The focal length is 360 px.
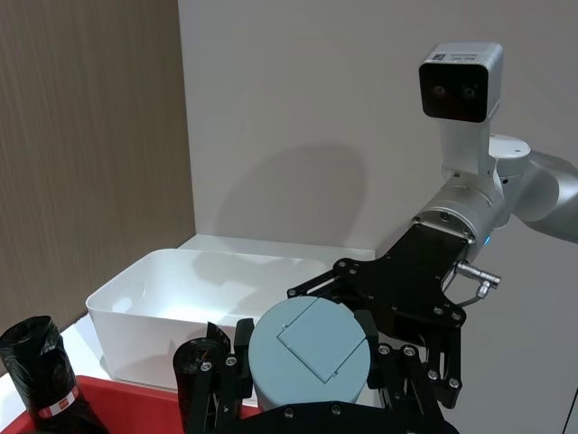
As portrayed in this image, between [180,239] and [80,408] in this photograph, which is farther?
[180,239]

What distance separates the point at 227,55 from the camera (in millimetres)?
835

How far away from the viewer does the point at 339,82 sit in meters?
0.799

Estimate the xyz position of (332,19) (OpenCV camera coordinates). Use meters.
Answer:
(0.091, -0.416, 0.763)

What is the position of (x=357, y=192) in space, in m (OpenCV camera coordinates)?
(0.161, -0.049, 0.863)

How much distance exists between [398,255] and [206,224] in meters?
0.784

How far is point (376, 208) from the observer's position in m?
0.865

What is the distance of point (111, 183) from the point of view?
66.3 cm

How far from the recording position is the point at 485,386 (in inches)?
37.24

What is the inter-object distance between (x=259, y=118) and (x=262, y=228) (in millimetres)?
280

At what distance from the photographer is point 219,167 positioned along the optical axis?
3.029ft

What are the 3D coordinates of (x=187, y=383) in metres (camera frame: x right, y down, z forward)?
(-0.078, 0.130, 0.268)

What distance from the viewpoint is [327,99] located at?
0.815 meters

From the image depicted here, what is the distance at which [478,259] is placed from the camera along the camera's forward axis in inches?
33.75

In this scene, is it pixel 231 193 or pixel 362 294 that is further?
pixel 231 193

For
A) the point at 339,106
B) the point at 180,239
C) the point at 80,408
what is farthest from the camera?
the point at 180,239

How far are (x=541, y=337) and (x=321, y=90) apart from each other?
811mm

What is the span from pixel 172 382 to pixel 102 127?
449mm

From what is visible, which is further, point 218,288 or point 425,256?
point 218,288

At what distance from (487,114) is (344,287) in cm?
14.1

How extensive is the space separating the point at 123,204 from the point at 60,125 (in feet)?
0.643

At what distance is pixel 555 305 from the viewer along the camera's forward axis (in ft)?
2.777

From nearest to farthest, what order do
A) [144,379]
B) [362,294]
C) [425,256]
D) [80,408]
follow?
[362,294] → [425,256] → [80,408] → [144,379]
